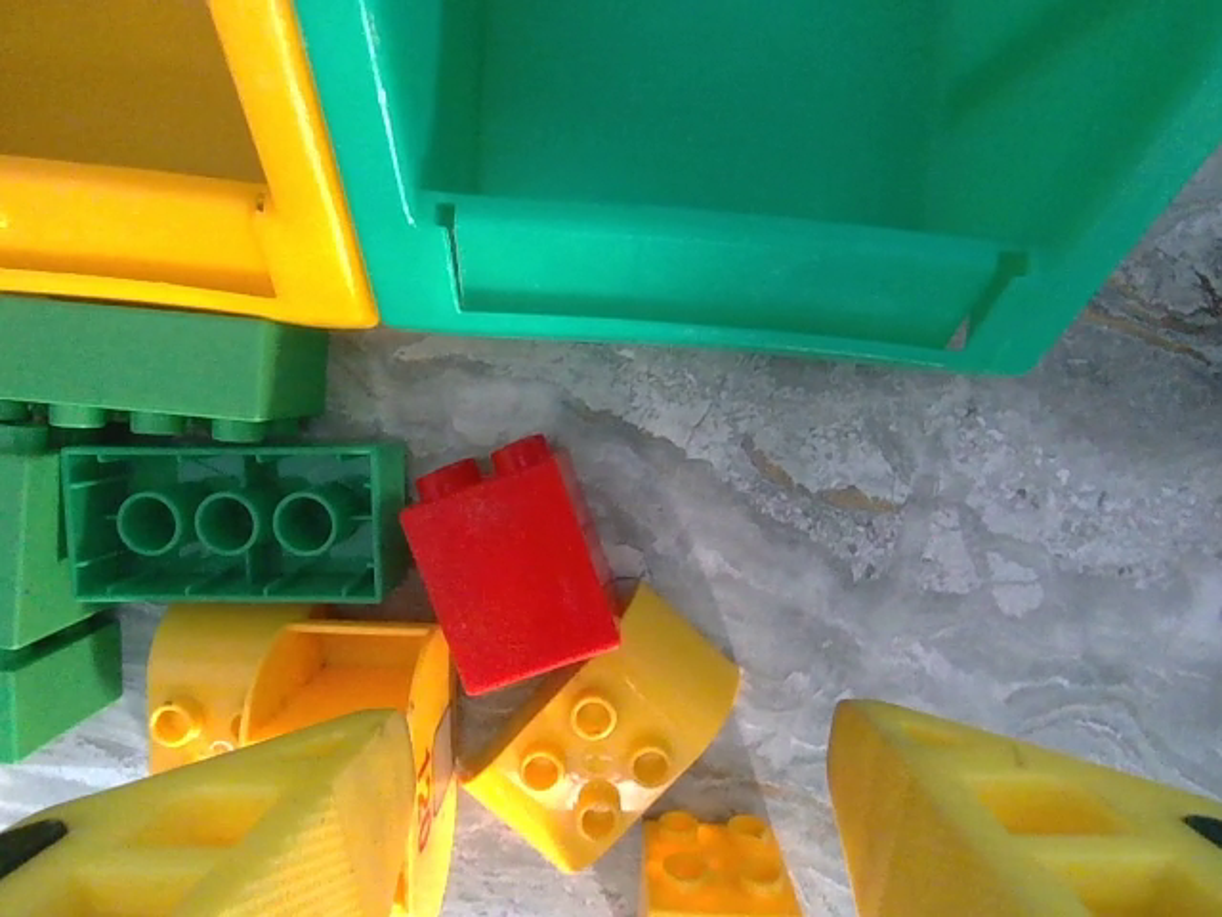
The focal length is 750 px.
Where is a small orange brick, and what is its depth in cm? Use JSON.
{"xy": [716, 870], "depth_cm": 15.8}
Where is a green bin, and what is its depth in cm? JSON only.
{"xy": [726, 268], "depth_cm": 12.5}
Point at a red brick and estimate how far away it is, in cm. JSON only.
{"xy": [510, 562], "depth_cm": 14.1}
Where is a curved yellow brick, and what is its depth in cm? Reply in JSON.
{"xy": [602, 734], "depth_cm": 15.3}
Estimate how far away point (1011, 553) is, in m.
0.17
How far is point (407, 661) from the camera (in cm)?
16.0
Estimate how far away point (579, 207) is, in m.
0.12
